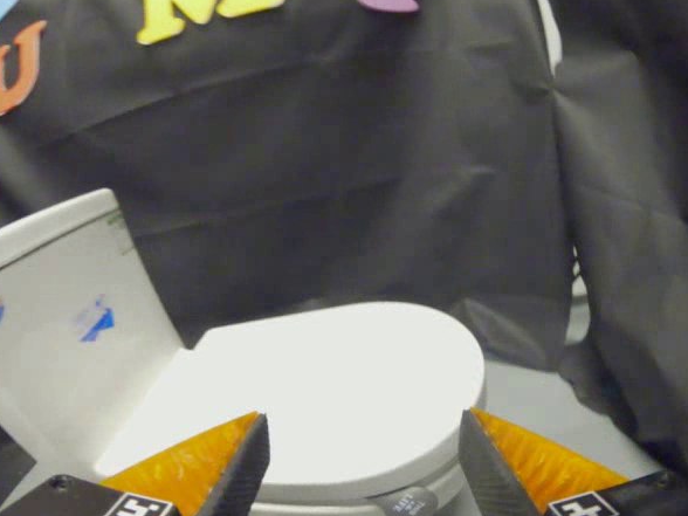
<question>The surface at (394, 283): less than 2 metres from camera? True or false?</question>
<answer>true</answer>
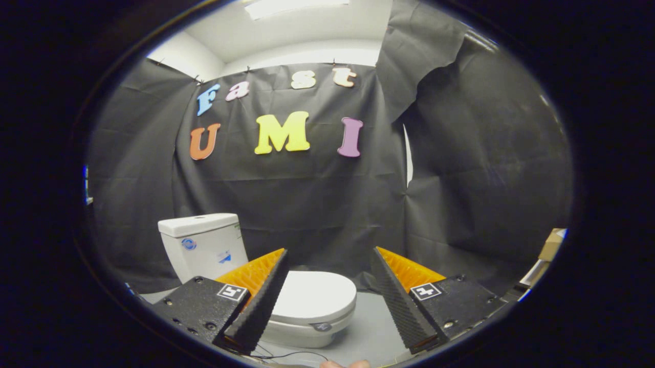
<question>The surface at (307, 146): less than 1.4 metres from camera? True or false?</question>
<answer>true</answer>
